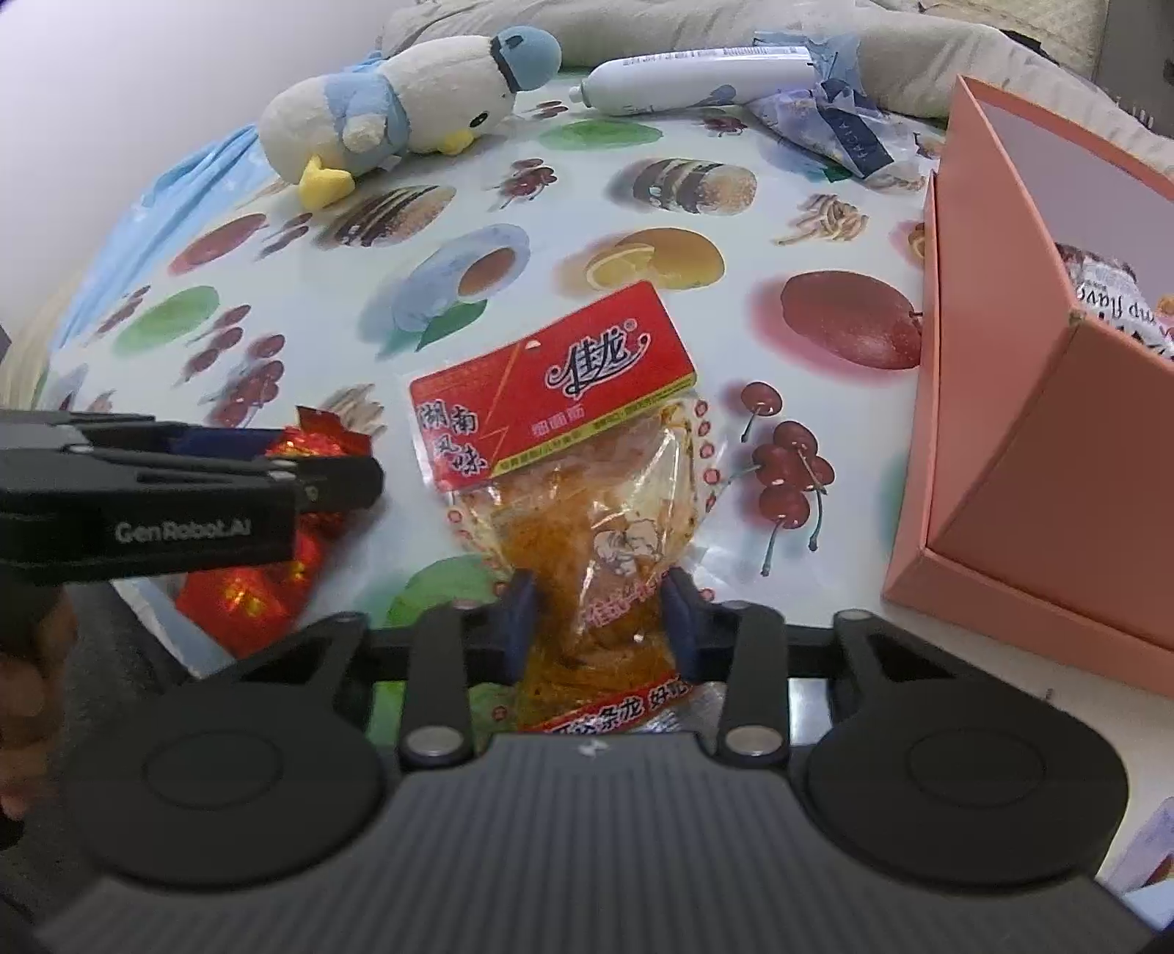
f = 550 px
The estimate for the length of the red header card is 9.2cm.
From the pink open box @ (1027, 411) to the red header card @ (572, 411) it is 13.0cm.
